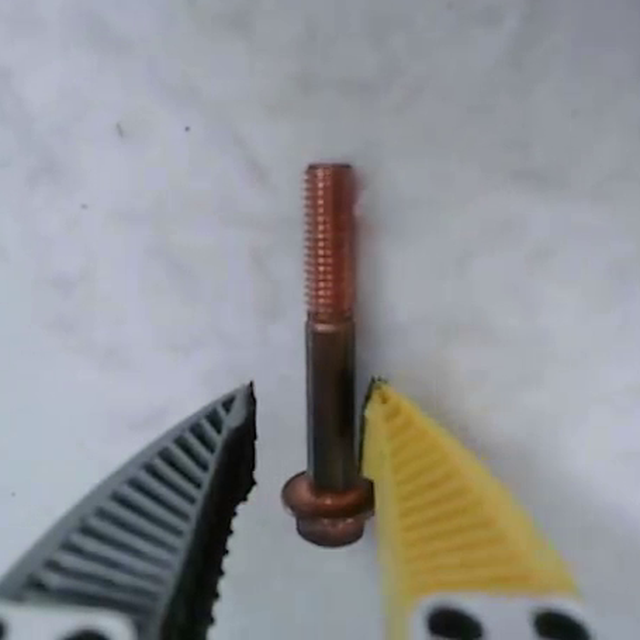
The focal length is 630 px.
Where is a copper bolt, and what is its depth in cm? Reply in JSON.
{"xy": [329, 346], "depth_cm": 12.4}
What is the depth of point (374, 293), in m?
0.12
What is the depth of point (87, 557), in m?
0.09
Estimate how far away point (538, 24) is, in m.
0.10
